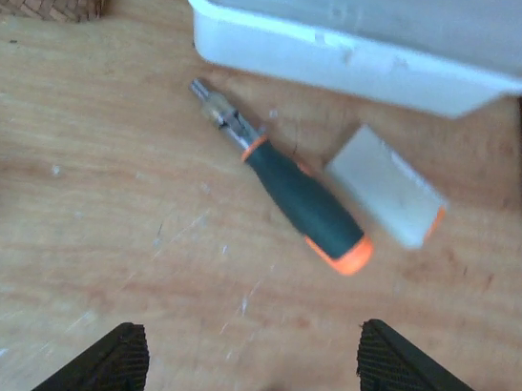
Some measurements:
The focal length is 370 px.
What about the white box at 359,51, within 5 inches of the jaw tips? (yes/no) Answer: No.
